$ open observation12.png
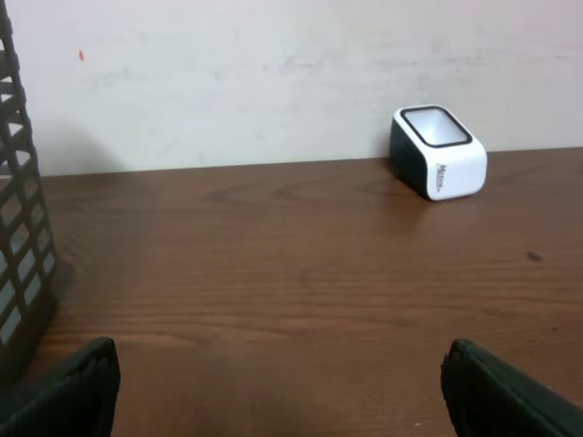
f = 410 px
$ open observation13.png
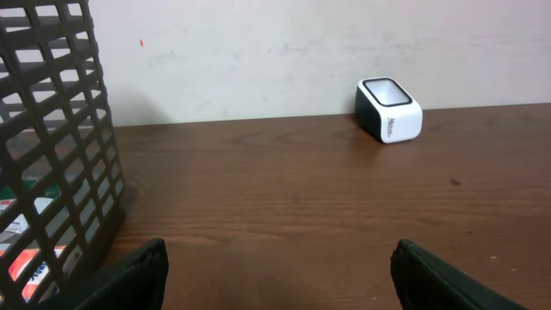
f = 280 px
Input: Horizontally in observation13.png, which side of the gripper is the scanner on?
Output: right
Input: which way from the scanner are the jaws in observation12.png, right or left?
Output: left
